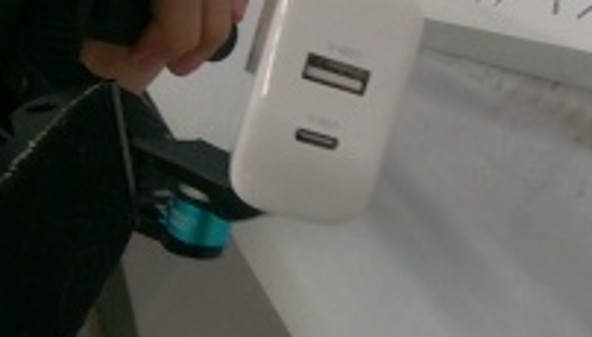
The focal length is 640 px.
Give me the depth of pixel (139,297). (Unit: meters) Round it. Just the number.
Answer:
1.66
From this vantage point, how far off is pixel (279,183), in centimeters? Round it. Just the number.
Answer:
12
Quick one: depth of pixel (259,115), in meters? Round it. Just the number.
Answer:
0.12
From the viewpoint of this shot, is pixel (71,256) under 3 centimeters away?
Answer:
no
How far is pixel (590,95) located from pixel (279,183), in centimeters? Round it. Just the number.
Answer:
17
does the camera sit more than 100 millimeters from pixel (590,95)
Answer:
yes
